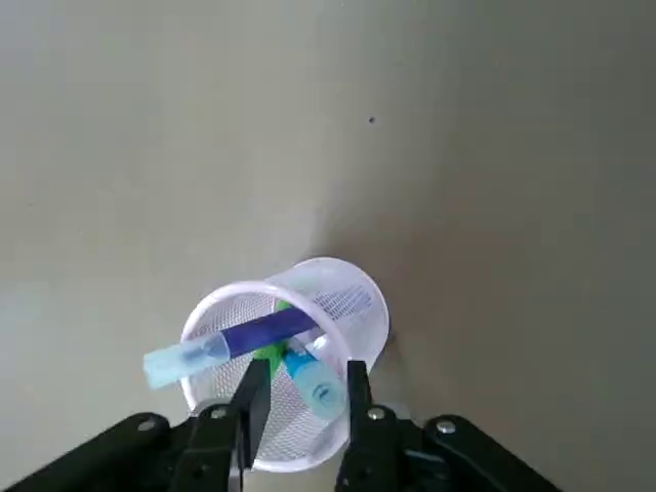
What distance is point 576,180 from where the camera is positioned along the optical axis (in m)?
0.212

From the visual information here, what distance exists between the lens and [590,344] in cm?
22.1

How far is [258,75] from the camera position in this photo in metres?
0.259

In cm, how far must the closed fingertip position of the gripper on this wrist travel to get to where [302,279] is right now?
6.1

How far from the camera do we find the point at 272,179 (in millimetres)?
267

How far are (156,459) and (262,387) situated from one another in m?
0.044

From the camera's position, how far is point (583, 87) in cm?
20.5

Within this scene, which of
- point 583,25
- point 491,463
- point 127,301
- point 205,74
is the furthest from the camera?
point 127,301

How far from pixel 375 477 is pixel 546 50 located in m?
0.225

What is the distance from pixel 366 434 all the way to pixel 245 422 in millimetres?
37

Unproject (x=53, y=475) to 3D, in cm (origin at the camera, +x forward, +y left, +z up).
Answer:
(8.4, 5.9, -4.8)

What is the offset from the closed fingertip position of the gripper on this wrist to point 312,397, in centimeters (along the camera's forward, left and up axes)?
(0.8, -0.1, -0.9)

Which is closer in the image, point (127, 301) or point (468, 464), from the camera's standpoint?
point (468, 464)

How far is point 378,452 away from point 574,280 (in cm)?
18.5

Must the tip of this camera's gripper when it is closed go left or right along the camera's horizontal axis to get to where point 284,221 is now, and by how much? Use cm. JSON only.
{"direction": "left", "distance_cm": 2.2}

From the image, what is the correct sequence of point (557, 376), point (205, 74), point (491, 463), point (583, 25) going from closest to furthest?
point (491, 463)
point (583, 25)
point (557, 376)
point (205, 74)

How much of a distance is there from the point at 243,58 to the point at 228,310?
0.552ft

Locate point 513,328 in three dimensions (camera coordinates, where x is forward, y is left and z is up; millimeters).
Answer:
(233, -108, -45)

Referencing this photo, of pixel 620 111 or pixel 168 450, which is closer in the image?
pixel 168 450

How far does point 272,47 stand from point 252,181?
8.7 centimetres

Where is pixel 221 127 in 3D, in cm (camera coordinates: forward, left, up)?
(27.3, 7.4, 8.5)

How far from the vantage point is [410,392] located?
0.844 ft

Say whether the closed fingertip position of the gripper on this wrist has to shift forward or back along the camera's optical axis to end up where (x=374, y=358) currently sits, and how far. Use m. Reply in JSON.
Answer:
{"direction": "forward", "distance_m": 0.069}

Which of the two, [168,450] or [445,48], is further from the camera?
[445,48]

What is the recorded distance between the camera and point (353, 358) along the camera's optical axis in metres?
0.167

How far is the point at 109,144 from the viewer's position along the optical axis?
30.4 cm

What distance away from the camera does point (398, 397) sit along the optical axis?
261 mm
